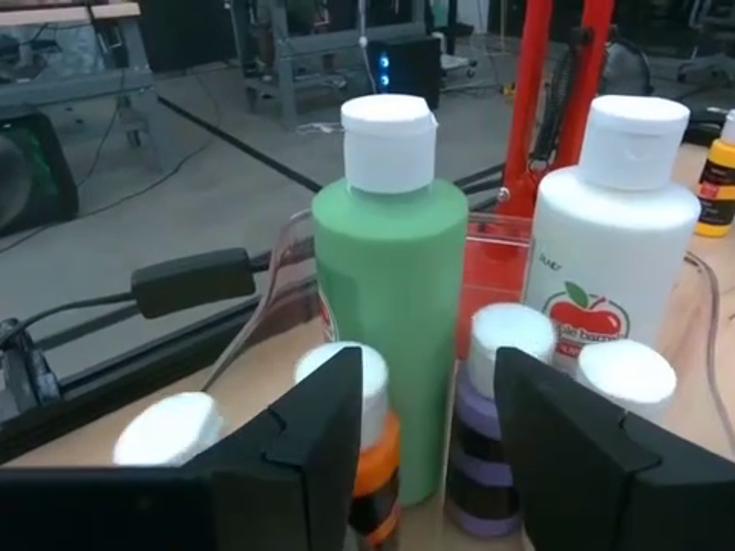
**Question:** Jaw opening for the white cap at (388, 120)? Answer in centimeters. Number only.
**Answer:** 2.6

